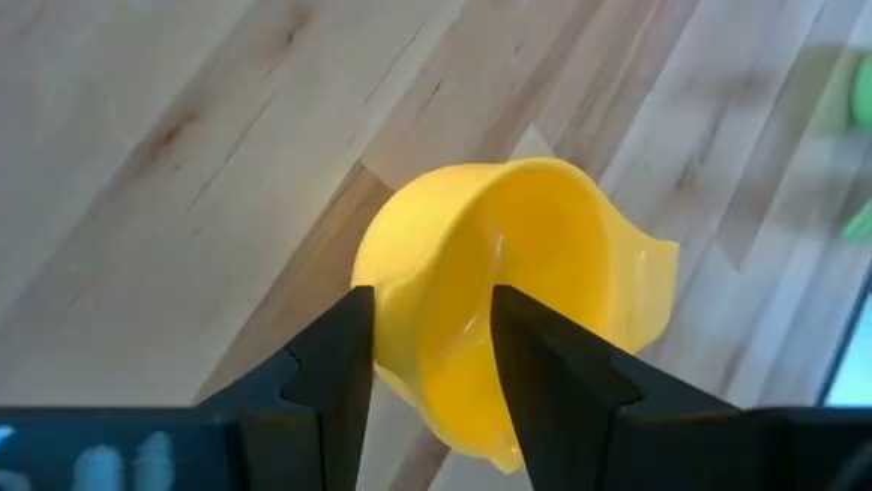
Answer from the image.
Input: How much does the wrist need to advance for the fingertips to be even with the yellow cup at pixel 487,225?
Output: 0.032 m
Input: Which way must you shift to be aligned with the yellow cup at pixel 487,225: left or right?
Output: right
